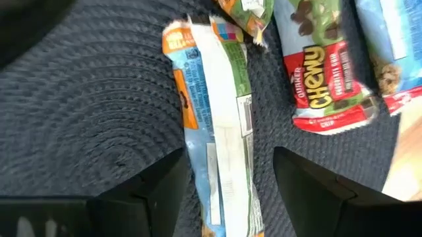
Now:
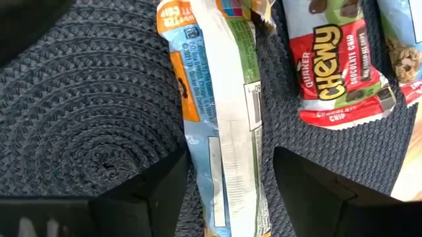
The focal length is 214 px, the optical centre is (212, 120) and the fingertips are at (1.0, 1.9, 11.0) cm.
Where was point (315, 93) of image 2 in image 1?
[306, 103]
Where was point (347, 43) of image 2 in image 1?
[330, 60]
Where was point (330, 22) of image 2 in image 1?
[316, 42]
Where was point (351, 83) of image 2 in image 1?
[336, 94]
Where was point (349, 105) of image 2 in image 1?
[336, 113]
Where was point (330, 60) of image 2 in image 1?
[317, 74]
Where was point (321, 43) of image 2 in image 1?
[310, 60]
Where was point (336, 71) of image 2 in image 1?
[323, 84]
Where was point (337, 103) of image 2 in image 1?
[326, 111]
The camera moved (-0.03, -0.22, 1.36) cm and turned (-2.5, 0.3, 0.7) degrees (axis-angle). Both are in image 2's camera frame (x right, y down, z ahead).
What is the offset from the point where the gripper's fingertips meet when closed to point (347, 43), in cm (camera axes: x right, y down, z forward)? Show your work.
In image 1: (330, 60)
Lens distortion: small
Without the rotation = (330, 60) rotated by (2.5, -0.3, -0.7) degrees = (329, 49)
Shift in x = 329 - 347 = -18 px
Pixels from centre = 329 - 212 = 117 px
Depth = (focal length * move right - pixels from centre * move ahead) / shift = (214 * (-0.03) - 117 * 1.36) / (-18) = (-6.42 - 159.12) / (-18) = -165.54 / (-18) = 9.2 cm
Right of the camera = (x - centre x) * depth / focal length = (347 - 212) * 9.2 / 214 = 5.8 cm
Down from the camera = (y - centre y) * depth / focal length = (43 - 120) * 9.2 / 214 = -3.3 cm
From the fingertips = (right, down, depth) - fingertips = (5.8, -3.3, 9.2) - (1.0, 1.9, 11.0) = (4.8, -5.2, -1.8) cm
Would the fingertips close on that exact spot? no
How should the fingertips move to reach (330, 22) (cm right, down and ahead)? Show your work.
In image 1: (316, 42)
Lens distortion: small
Without the rotation = (316, 42) rotated by (2.5, -0.3, -0.7) degrees = (315, 30)
Shift in x = 315 - 330 = -15 px
Pixels from centre = 315 - 212 = 103 px
Depth = (focal length * move right - pixels from centre * move ahead) / shift = (214 * (-0.03) - 103 * 1.36) / (-15) = (-6.42 - 140.08) / (-15) = -146.5 / (-15) = 9.8 cm
Right of the camera = (x - centre x) * depth / focal length = (330 - 212) * 9.8 / 214 = 5.4 cm
Down from the camera = (y - centre y) * depth / focal length = (22 - 120) * 9.8 / 214 = -4.5 cm
From the fingertips = (right, down, depth) - fingertips = (5.4, -4.5, 9.8) - (1.0, 1.9, 11.0) = (4.4, -6.4, -1.2) cm
Would the fingertips close on that exact spot? no
